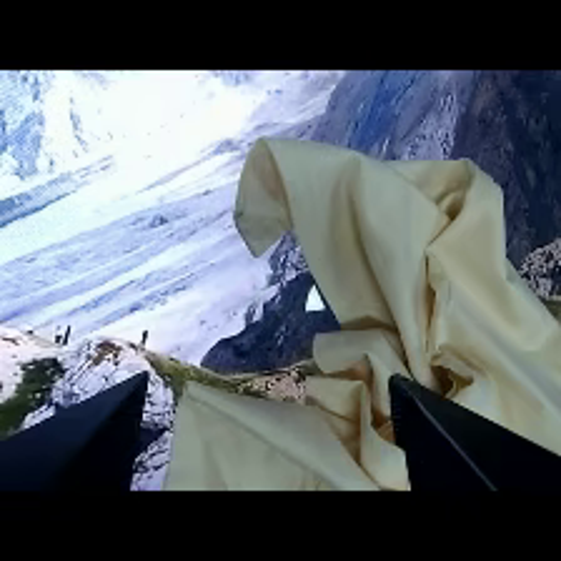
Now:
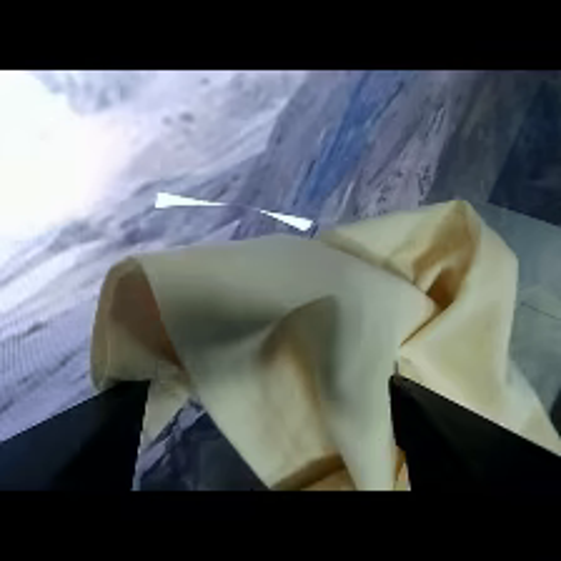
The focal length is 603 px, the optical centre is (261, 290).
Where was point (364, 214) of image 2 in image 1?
[400, 160]
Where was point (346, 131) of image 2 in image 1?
[378, 106]
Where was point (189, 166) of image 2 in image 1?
[282, 118]
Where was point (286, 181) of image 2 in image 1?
[341, 132]
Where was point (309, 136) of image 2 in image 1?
[353, 107]
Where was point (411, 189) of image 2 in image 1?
[436, 148]
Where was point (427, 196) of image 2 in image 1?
[450, 155]
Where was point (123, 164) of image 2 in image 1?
[248, 113]
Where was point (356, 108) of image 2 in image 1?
[383, 92]
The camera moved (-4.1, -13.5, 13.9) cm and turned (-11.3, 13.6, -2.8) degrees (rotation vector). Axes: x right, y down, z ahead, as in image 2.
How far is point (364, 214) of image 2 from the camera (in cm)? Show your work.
In image 1: (400, 160)
Lens distortion: small
With the camera's turn undone = (400, 160) rotated by (11.3, -13.6, 2.8) degrees = (268, 37)
Disparity in y = 37 - 214 = -177 px
Pixels from centre = 37 - 290 = -253 px
Depth = (focal length × move down - pixels from centre × move ahead) / disparity = (603 × (-13.5) - (-253) × 13.9) / (-177) = (-8140.5 - (-3516.7)) / (-177) = -4623.8 / (-177) = 26.1 cm
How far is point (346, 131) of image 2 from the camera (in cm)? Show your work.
In image 1: (378, 106)
Lens distortion: small
With the camera's turn undone = (378, 106) rotated by (11.3, -13.6, 2.8) degrees = (249, -26)
Disparity in y = -26 - 131 = -157 px
Pixels from centre = -26 - 290 = -316 px
Depth = (focal length × move down - pixels from centre × move ahead) / disparity = (603 × (-13.5) - (-316) × 13.9) / (-157) = (-8140.5 - (-4392.4)) / (-157) = -3748.1 / (-157) = 23.9 cm
